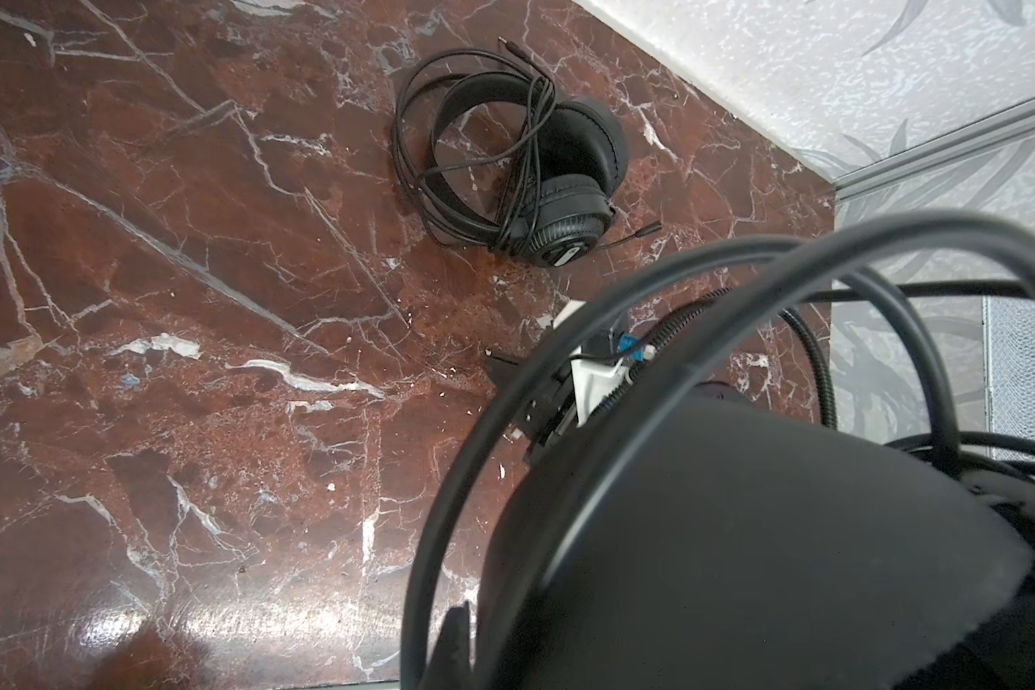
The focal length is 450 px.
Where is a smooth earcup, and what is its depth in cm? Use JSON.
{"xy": [583, 135], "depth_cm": 42.2}
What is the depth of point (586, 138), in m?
0.421
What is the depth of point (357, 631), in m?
0.390
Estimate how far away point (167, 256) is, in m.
0.344
